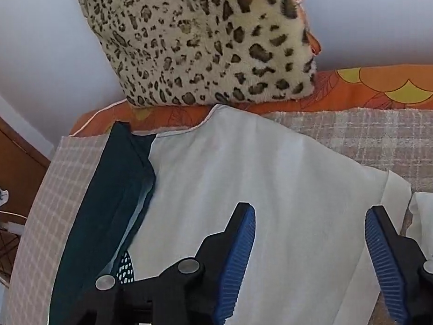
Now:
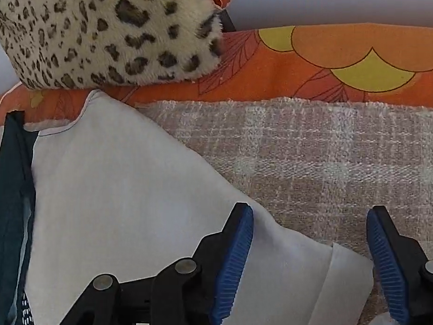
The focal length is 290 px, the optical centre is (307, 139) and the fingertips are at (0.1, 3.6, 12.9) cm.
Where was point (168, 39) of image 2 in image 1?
[284, 72]
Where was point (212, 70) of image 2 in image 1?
[310, 94]
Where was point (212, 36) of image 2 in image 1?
[311, 71]
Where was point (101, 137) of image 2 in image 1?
[229, 133]
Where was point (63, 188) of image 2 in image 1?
[188, 169]
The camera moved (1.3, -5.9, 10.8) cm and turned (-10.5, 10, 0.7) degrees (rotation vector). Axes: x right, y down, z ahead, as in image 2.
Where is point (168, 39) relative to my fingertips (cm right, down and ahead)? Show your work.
Match in image 1: (284, 72)
Lens distortion: too large to triangulate
Estimated depth ~ 15.8 cm
Right of the camera ~ -8.7 cm
Down from the camera ~ -6.2 cm
From the fingertips = (right, down, depth) - fingertips = (-8.7, -6.2, 15.8) - (0.1, 3.6, 12.9) = (-8.8, -9.8, 2.9) cm
Between the fingers? no
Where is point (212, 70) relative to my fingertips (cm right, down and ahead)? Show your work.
Match in image 1: (310, 94)
Lens distortion: too large to triangulate
Estimated depth ~ 18.6 cm
Right of the camera ~ -6.5 cm
Down from the camera ~ -4.7 cm
From the fingertips = (right, down, depth) - fingertips = (-6.5, -4.7, 18.6) - (0.1, 3.6, 12.9) = (-6.6, -8.3, 5.7) cm
Between the fingers? no
